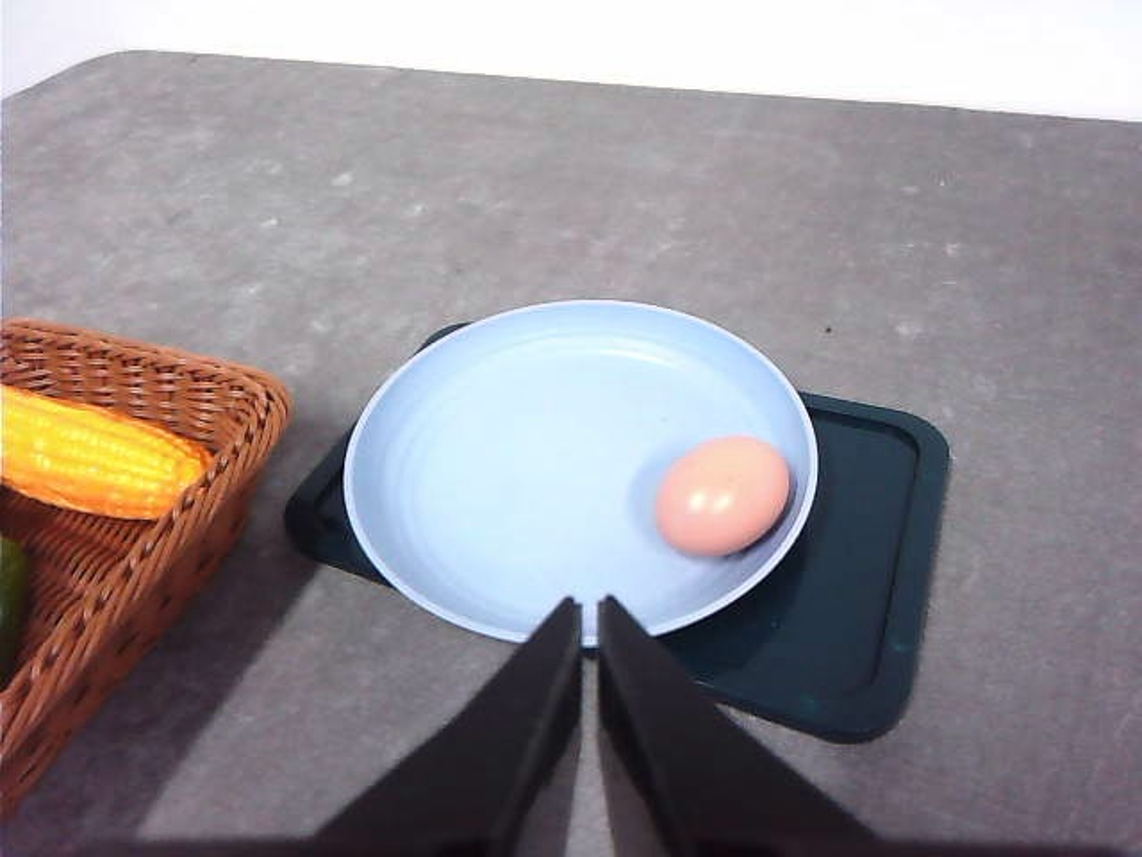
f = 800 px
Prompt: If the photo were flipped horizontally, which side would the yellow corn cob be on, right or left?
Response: right

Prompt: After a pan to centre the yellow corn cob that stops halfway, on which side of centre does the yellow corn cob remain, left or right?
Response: left

